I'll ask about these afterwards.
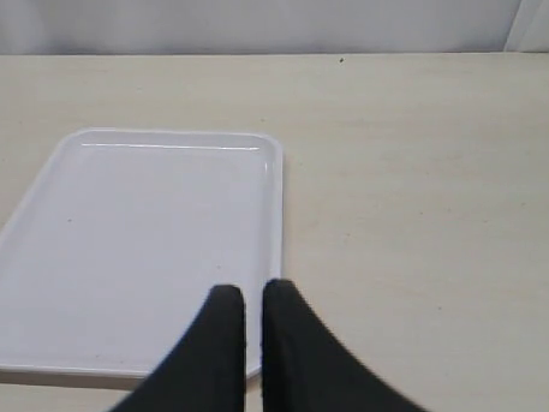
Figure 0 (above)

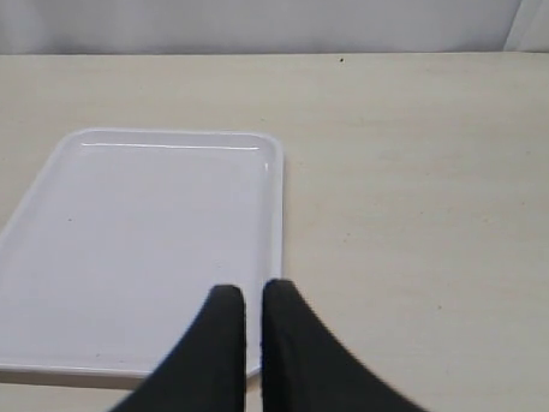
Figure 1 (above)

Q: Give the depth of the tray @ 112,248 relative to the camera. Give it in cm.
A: 43.1 cm, roughly.
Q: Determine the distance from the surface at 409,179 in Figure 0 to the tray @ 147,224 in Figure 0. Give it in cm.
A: It's about 22.3 cm.
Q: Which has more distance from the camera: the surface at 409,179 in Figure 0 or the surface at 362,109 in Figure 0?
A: Probably the surface at 362,109 in Figure 0.
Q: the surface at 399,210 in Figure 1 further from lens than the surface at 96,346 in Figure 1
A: yes
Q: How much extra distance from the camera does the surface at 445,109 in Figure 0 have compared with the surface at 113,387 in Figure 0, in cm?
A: It's 28.4 cm deeper.
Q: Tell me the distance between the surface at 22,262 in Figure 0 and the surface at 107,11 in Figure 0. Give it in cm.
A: I'd say 39.6 cm.
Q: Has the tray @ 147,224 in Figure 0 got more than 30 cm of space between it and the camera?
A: yes
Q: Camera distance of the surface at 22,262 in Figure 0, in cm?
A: I'd estimate 40.8 cm.
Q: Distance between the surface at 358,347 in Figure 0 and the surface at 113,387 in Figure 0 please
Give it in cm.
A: Roughly 14.5 cm.
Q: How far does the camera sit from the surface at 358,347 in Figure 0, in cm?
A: Depth: 36.4 cm.
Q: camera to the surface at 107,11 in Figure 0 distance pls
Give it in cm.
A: That's 69.4 cm.
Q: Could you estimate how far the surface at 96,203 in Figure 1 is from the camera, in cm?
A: That's 47.5 cm.
